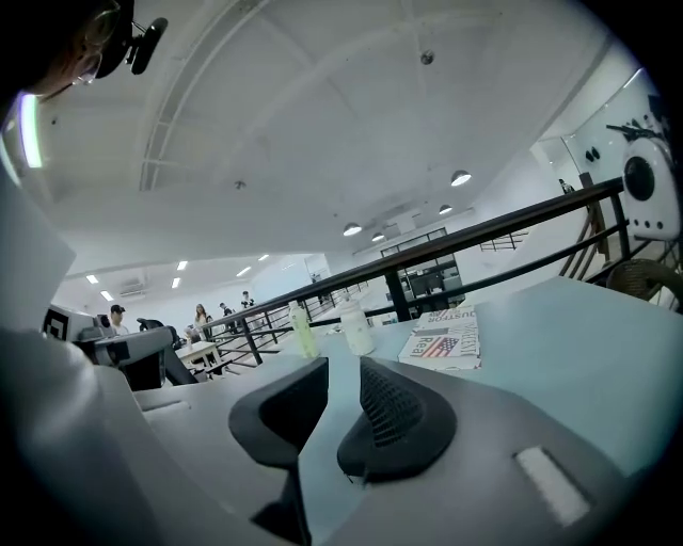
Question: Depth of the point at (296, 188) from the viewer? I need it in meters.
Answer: 3.567

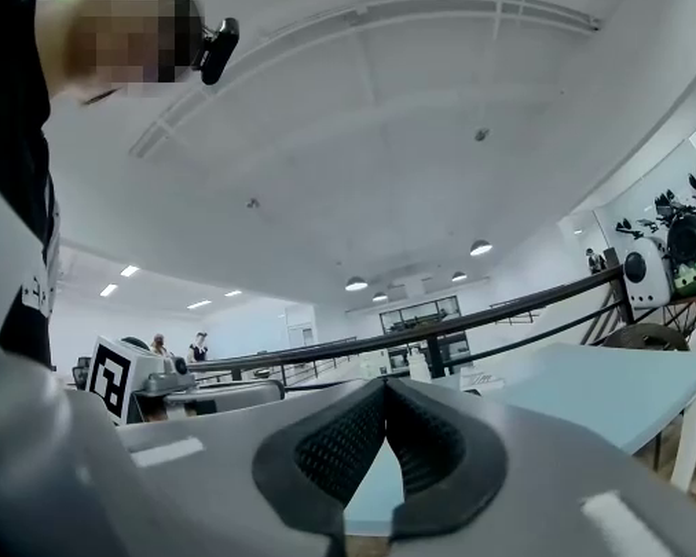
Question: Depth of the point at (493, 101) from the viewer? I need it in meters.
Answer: 1.933

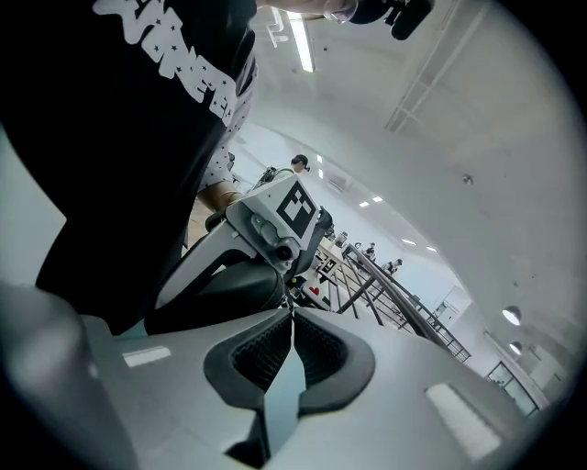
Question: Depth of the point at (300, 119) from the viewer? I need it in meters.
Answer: 2.686

